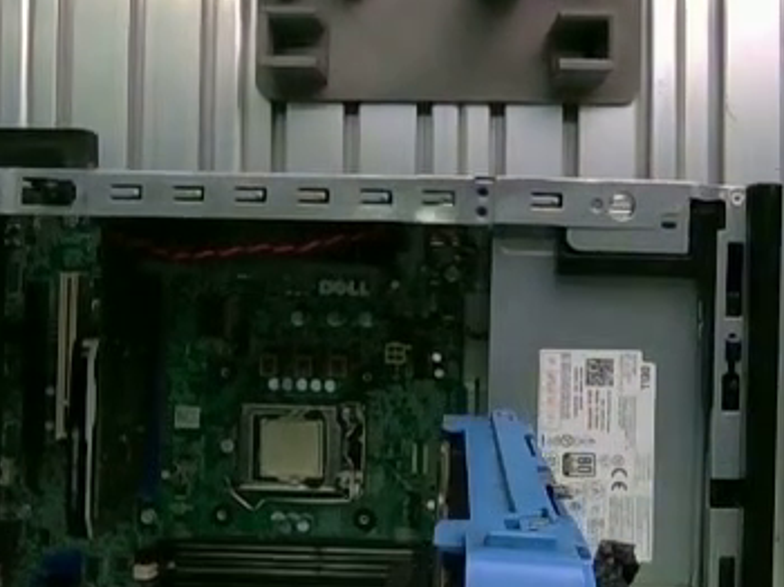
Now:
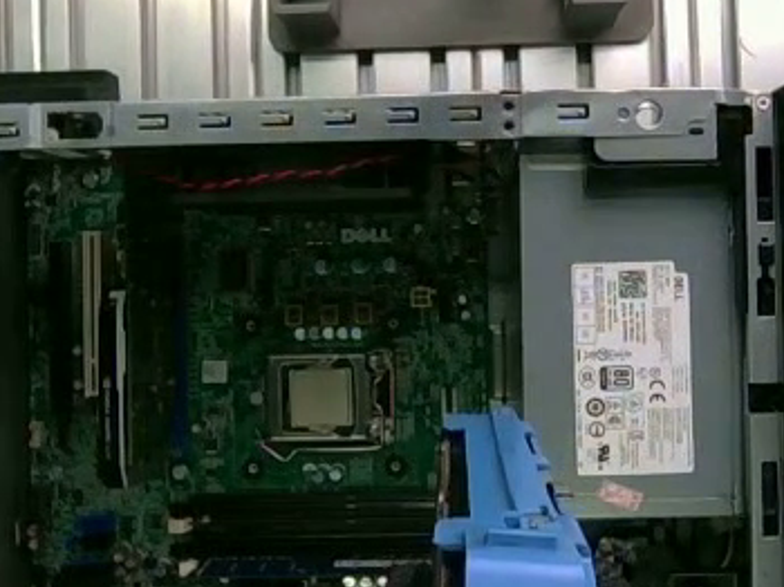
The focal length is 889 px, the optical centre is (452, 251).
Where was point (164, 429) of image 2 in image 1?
[132, 477]
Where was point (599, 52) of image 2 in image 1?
[585, 113]
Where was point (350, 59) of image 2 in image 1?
[337, 109]
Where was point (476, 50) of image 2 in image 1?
[462, 105]
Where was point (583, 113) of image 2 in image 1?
[556, 202]
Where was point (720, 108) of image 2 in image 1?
[694, 203]
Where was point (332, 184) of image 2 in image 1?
[304, 260]
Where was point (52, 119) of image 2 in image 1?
[26, 184]
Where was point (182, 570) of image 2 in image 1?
out of view
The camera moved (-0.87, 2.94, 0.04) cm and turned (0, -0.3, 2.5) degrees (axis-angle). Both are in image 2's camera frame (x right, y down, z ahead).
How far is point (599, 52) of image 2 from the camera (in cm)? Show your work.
In image 1: (585, 113)
Lens distortion: small
With the camera's turn undone = (585, 113) rotated by (0, 0.3, -2.5) degrees = (584, 107)
Disparity in y = 107 - 52 = 55 px
Pixels from centre = 107 - 251 = -144 px
Depth = (focal length * move down - pixels from centre * move ahead) / disparity = (889 * 2.94 - (-144) * 0.04) / 55 = (2613.66 - (-5.76)) / 55 = 2619.42 / 55 = 47.6 cm
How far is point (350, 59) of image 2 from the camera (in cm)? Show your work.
In image 1: (337, 109)
Lens distortion: small
With the camera's turn undone = (337, 109) rotated by (0, 0.3, -2.5) degrees = (336, 114)
Disparity in y = 114 - 59 = 55 px
Pixels from centre = 114 - 251 = -137 px
Depth = (focal length * move down - pixels from centre * move ahead) / disparity = (889 * 2.94 - (-137) * 0.04) / 55 = (2613.66 - (-5.48)) / 55 = 2619.14 / 55 = 47.6 cm
